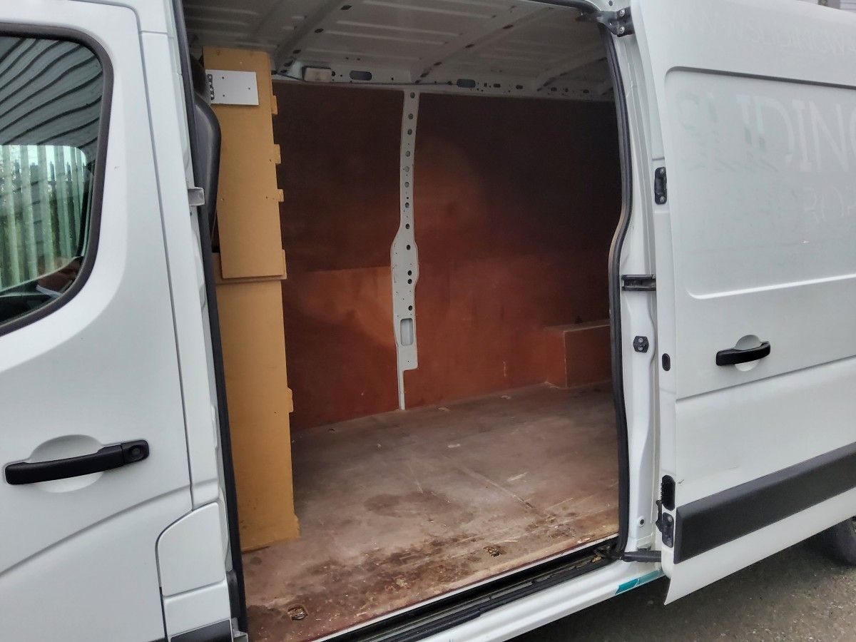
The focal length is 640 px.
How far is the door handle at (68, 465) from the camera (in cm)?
120.6
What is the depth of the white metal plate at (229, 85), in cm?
196.0
